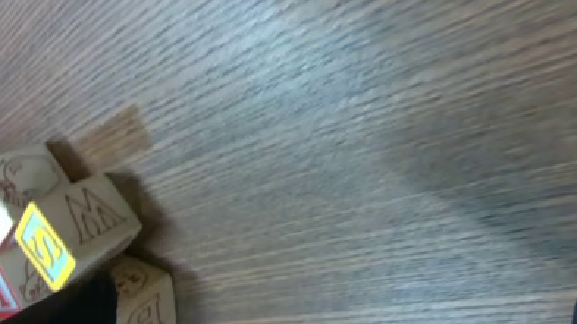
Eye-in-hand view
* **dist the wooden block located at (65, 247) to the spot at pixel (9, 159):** 2 inches
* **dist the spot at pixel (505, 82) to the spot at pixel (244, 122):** 3 inches
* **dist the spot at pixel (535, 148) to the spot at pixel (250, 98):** 3 inches
